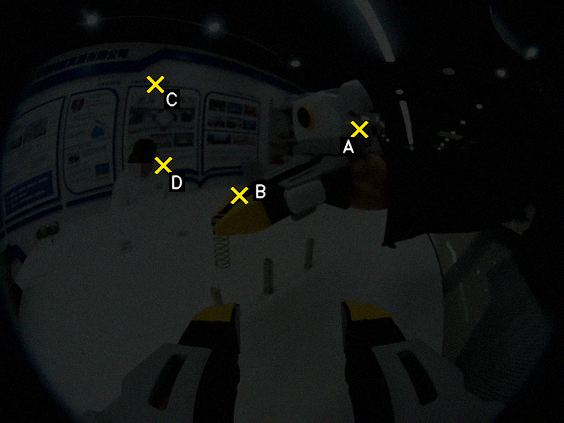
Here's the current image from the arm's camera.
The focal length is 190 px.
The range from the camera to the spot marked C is 1.28 m.
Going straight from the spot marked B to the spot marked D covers 2.15 m.
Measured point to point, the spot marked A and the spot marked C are 2.35 m apart.
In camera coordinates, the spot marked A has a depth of 0.15 m.
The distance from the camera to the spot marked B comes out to 0.18 m.
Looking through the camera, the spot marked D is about 1.73 m away.
